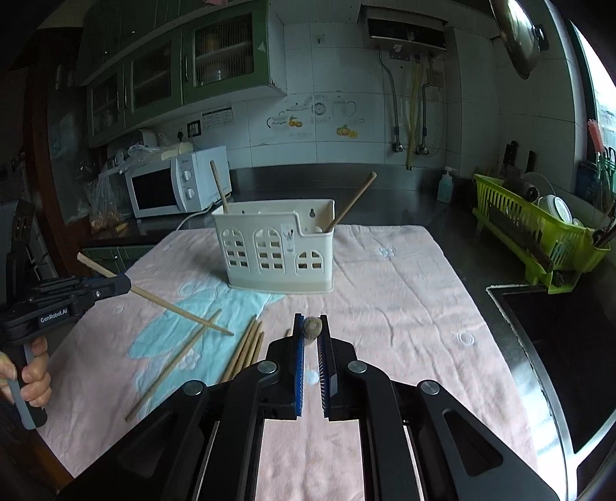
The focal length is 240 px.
The z-distance from the camera to the cream utensil holder seen at [275, 247] is 0.364 meters.
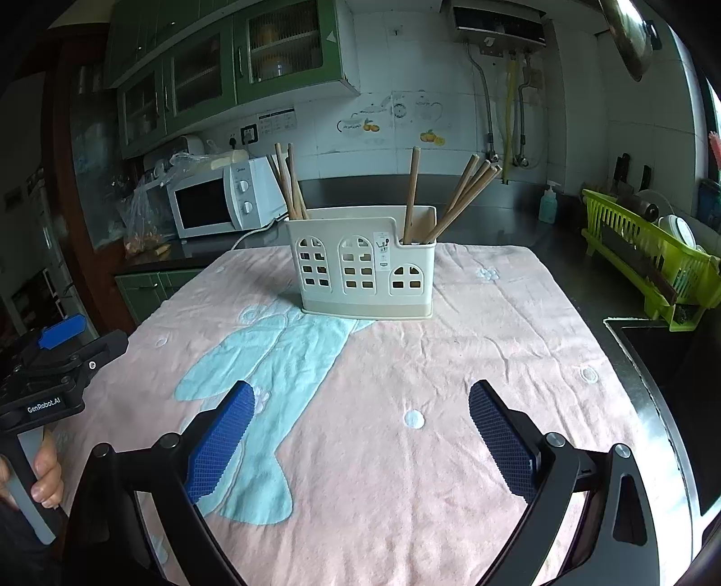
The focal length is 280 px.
The z-distance from the camera to the point at [306, 160] is 1.064 meters.
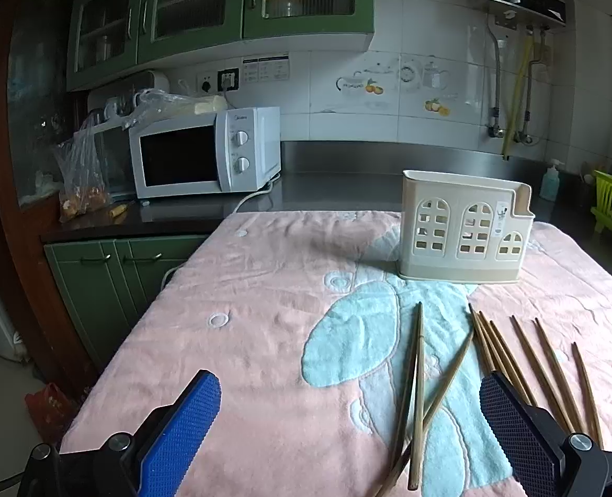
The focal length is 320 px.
The z-distance from the camera to the crossed group seen at [418, 399] is 0.237 meters.
